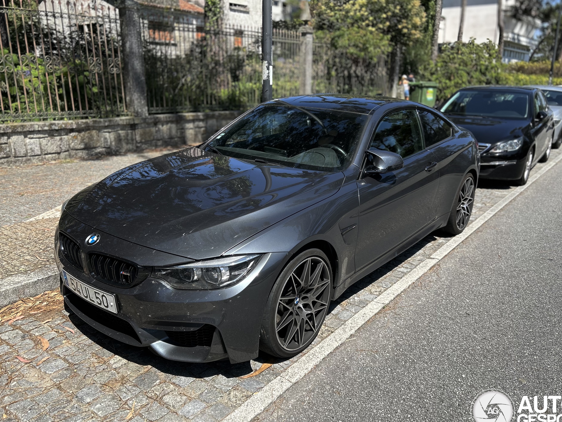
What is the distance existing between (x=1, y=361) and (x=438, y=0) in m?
23.1

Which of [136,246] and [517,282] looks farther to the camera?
[517,282]

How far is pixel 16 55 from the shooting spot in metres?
8.04

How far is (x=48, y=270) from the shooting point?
4177mm

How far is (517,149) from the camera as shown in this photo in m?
7.94

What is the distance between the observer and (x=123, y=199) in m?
3.40

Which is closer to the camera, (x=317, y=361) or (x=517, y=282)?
(x=317, y=361)

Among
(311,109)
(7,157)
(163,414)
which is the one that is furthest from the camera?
(7,157)

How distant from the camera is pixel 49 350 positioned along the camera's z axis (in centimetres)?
338

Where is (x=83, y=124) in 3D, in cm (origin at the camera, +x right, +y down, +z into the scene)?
(-352, -153, 877)

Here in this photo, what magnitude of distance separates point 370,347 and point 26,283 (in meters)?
2.74

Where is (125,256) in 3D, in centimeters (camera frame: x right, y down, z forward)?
(-89, 26, 283)

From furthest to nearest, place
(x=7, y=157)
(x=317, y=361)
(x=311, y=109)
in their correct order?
(x=7, y=157)
(x=311, y=109)
(x=317, y=361)

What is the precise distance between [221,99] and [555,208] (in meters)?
7.45

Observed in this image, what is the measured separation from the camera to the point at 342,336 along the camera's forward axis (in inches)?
145

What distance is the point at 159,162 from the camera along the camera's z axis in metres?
4.21

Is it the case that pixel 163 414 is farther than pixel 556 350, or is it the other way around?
pixel 556 350

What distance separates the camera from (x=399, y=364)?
3.34 meters

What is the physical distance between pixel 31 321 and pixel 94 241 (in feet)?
4.10

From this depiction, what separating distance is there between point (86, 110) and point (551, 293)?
7932 millimetres

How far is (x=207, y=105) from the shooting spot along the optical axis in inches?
445

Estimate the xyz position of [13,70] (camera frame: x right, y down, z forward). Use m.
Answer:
(-4.35, -2.29, 7.99)

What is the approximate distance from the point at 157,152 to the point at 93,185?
6012 mm
